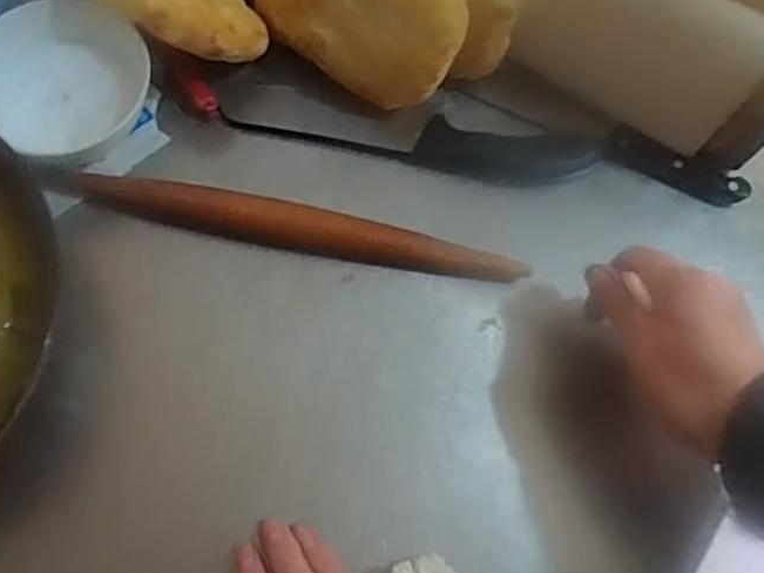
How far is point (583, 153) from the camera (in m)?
0.510
